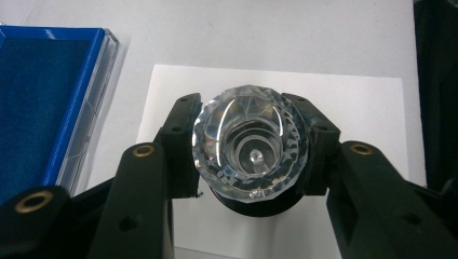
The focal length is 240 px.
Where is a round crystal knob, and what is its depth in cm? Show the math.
Position in the image: (250, 141)
Endpoints: (250, 85), (250, 202)
Size in pixels = 202 - 85 = 117 px
Physical size ~ 4.2 cm
Distance = focal length * physical size / size in pixels = 240 * 4.2 / 117 = 8.6 cm
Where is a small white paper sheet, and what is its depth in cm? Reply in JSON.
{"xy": [360, 100], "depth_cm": 13.0}
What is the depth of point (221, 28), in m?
0.16
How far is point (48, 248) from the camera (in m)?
0.05
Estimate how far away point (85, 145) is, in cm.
14.2
